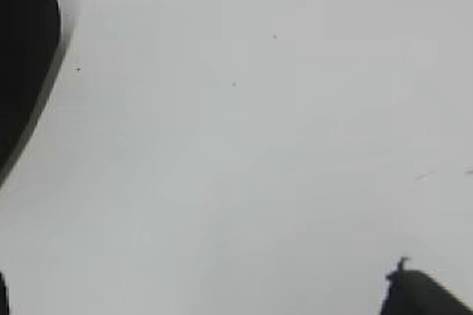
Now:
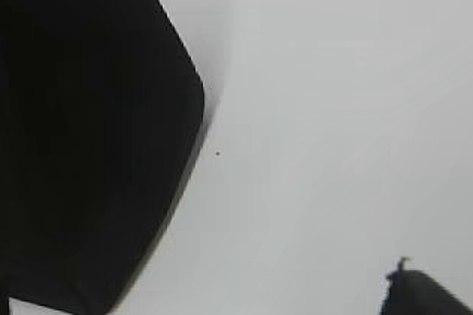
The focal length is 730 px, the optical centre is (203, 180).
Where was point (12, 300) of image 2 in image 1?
out of view
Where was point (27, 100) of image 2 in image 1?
out of view
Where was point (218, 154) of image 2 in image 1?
[78, 70]
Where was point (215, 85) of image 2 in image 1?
[72, 11]
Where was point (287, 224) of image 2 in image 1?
[150, 124]
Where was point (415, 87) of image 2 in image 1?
[261, 2]
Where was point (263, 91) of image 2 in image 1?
[119, 14]
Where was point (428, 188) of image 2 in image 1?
[280, 83]
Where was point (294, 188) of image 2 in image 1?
[155, 93]
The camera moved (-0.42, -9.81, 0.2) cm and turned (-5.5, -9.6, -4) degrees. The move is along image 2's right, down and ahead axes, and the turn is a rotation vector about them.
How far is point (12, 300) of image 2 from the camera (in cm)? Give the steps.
In image 1: out of view, so can't triangulate
Estimated depth ≈ 42.4 cm
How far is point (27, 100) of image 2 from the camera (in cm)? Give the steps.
In image 1: out of view, so can't triangulate
Estimated depth ≈ 30.3 cm
